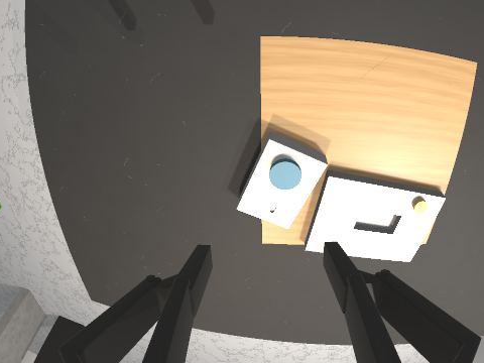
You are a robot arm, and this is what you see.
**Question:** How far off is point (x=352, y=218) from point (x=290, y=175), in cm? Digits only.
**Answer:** 10.9

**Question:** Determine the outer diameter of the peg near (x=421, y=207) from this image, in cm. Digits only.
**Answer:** 1.9

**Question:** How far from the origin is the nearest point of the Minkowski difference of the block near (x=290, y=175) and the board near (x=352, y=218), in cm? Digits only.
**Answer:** 1.1

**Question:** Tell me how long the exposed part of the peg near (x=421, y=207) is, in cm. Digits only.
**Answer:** 0.7

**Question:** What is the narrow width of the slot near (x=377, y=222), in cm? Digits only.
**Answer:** 3.3

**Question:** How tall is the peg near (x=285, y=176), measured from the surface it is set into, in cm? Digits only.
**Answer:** 0.8

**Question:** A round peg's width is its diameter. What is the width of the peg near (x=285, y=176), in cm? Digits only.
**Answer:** 3.6

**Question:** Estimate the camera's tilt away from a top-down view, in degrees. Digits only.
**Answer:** 32

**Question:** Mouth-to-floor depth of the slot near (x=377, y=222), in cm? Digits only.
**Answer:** 1.1

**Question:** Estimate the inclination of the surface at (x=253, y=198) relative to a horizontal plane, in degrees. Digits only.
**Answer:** 0

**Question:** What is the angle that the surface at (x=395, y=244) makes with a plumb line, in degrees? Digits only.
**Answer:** 90

